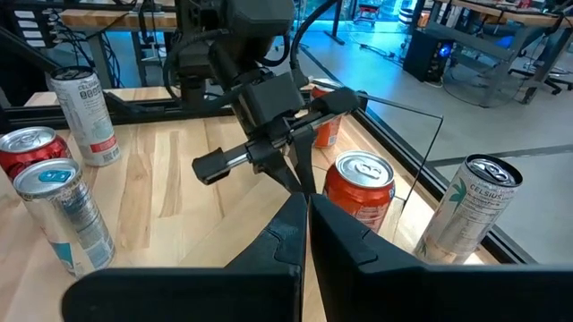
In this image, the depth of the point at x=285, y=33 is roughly 0.9 ft.
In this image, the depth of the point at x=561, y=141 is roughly 8.0 ft.
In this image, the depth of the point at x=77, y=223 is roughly 1.0 ft.
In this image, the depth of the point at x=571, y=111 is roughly 9.8 ft.
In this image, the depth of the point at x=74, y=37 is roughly 5.0 ft.
